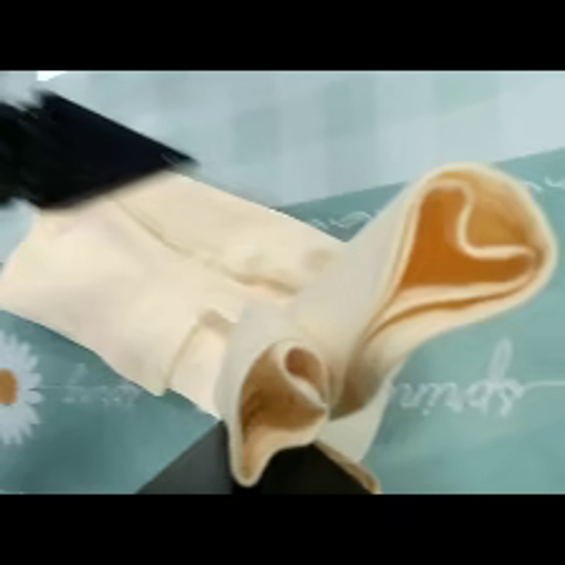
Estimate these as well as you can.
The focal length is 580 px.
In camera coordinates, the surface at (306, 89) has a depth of 0.416 metres.
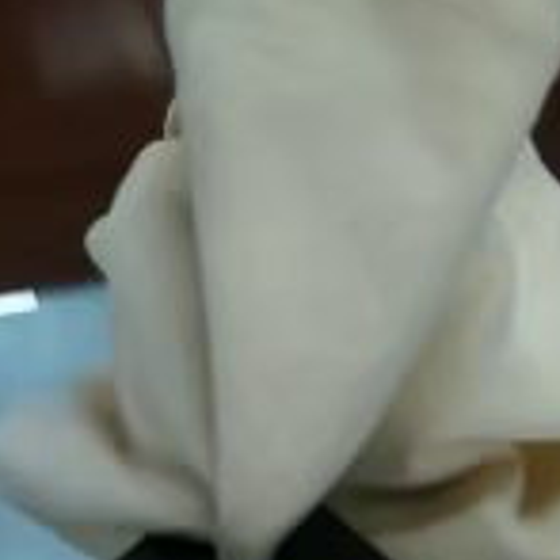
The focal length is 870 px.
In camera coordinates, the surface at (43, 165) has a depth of 0.659 metres.
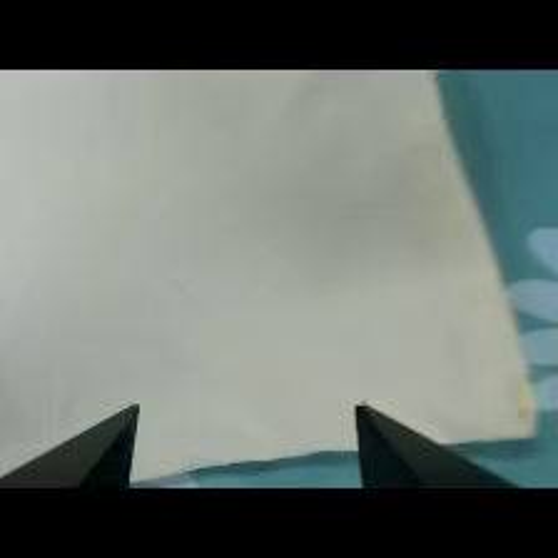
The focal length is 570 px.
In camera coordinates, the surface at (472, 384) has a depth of 0.234 metres.
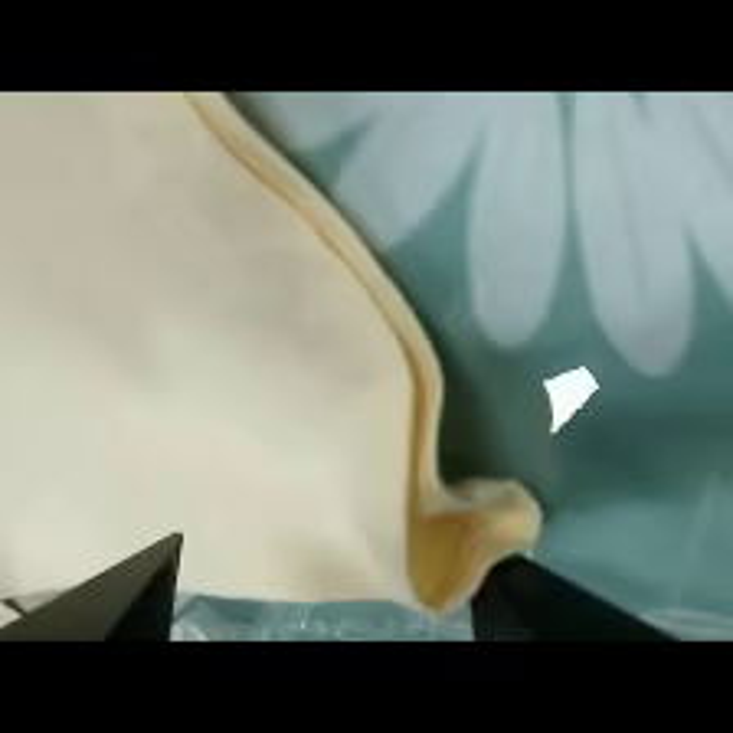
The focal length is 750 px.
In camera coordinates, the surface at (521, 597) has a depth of 0.158 metres.
